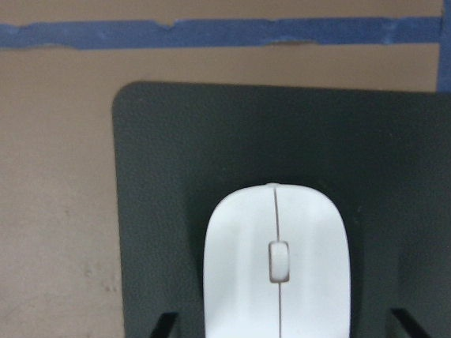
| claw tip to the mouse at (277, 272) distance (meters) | 0.033 |
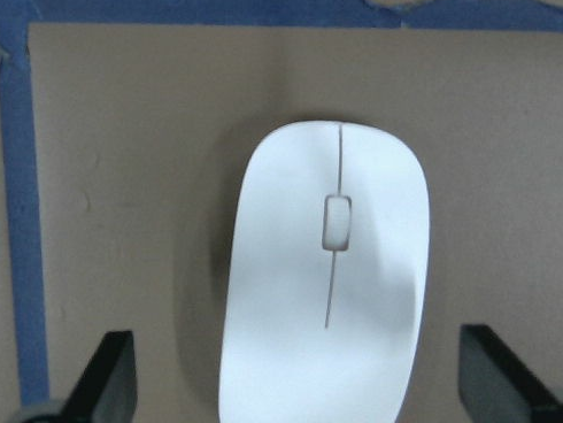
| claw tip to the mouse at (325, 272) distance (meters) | 0.023 |
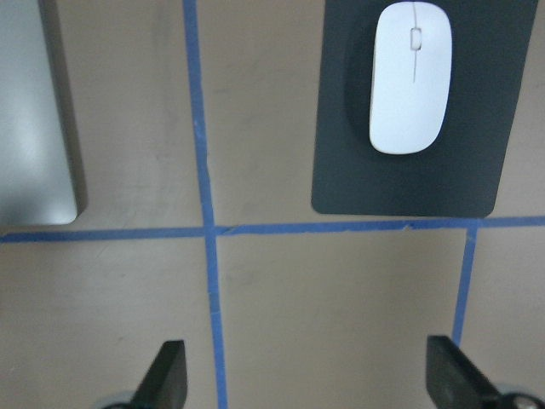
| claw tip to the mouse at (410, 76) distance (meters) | 0.220 |
